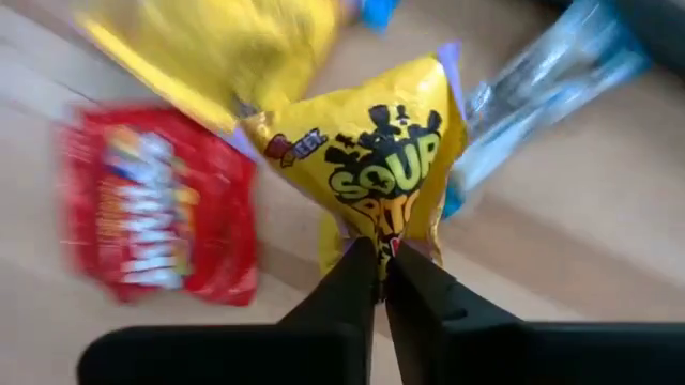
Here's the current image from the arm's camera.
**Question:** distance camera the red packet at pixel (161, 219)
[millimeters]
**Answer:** 129 millimeters

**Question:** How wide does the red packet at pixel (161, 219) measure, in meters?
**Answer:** 0.071 meters

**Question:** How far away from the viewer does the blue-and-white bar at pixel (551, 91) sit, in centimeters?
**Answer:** 12.8 centimeters

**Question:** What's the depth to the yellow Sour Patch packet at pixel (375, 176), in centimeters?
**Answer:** 8.8 centimeters

